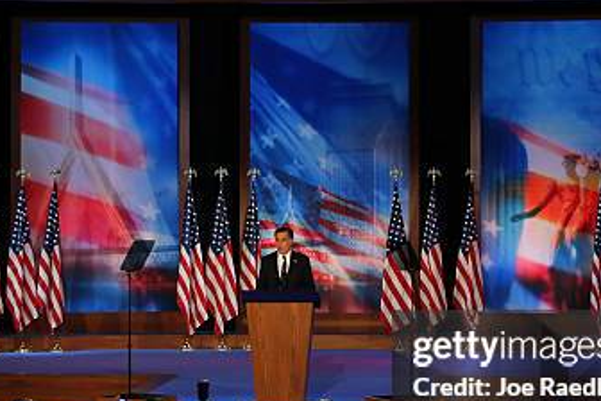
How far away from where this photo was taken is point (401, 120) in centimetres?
2092

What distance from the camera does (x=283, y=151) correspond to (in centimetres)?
2085

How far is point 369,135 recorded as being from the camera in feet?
68.5

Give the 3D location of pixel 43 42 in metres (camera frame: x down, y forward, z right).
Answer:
(-2.09, 20.91, -3.38)

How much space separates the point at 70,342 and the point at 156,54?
13.2 ft

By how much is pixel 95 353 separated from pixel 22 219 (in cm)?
190

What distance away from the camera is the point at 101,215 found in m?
20.7

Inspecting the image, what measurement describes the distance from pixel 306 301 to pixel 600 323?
3862 millimetres

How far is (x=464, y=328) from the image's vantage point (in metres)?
9.07

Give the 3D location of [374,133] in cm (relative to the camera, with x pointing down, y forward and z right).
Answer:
(-88, 2089, 98)

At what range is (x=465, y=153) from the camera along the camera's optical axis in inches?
818

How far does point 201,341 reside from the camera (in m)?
19.7

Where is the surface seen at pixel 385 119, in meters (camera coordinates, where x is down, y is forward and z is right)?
(-1.07, 20.92, 1.12)

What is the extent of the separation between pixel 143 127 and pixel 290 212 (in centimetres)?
223

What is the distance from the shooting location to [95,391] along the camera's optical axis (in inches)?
616

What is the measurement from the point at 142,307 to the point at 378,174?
354 cm

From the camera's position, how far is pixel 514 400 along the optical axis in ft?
28.3

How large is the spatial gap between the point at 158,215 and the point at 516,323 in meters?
12.2
